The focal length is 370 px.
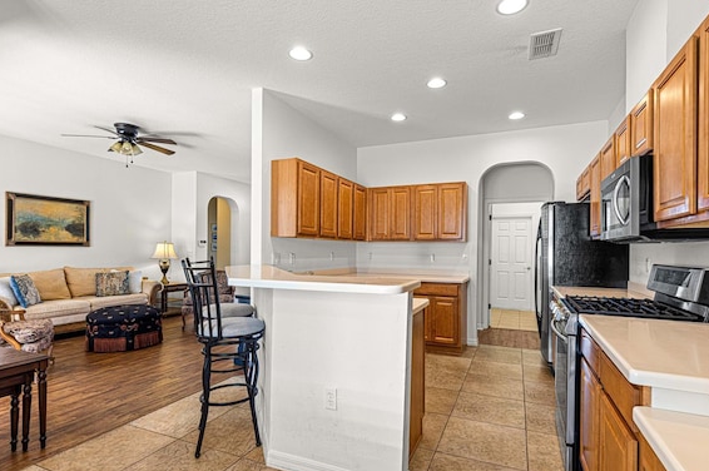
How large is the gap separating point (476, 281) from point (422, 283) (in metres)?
0.89

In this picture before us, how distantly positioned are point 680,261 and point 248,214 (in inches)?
316

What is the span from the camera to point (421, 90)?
367 centimetres

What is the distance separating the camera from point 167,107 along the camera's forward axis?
166 inches

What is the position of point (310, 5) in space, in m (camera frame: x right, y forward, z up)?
(-0.28, 2.41, 1.44)

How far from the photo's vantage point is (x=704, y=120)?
4.25 feet

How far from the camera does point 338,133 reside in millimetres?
5062

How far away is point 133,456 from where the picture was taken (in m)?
2.27

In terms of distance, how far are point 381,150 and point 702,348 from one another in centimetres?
479

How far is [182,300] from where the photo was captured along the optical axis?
693cm

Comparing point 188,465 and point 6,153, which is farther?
point 6,153

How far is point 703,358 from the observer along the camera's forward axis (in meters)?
1.13

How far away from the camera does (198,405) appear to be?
9.98ft

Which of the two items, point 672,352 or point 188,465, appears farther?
point 188,465

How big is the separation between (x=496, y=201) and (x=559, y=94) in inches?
88.3

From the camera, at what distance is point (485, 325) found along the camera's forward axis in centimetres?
584

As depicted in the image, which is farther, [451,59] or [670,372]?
[451,59]

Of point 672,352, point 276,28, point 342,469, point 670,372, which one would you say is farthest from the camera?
point 276,28

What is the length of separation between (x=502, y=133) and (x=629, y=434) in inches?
173

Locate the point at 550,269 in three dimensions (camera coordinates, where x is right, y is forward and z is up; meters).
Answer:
(1.90, 3.56, -0.34)

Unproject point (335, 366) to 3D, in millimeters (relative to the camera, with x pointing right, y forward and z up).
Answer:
(-103, 2007, -708)

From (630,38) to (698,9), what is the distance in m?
0.79

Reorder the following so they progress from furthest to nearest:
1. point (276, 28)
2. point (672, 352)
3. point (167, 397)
point (167, 397) > point (276, 28) > point (672, 352)
